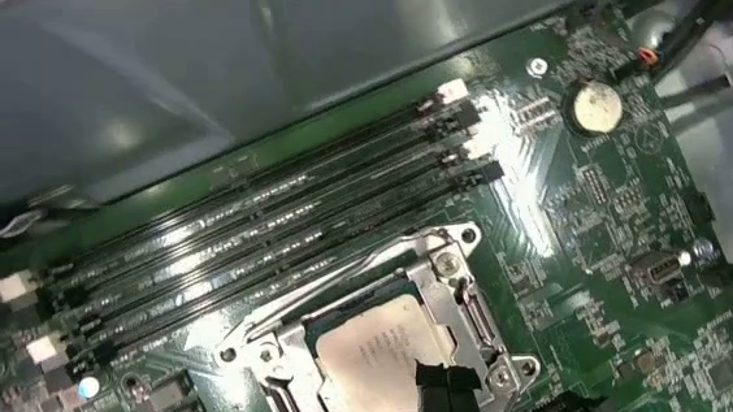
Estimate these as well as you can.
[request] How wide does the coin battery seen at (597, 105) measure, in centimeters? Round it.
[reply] Close to 2 centimeters.
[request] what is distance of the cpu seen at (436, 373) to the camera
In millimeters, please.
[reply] Close to 152 millimeters.
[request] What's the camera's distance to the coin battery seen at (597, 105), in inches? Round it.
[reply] Around 8 inches.
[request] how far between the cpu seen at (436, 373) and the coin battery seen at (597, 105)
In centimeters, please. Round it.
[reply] It comes to 12 centimeters.
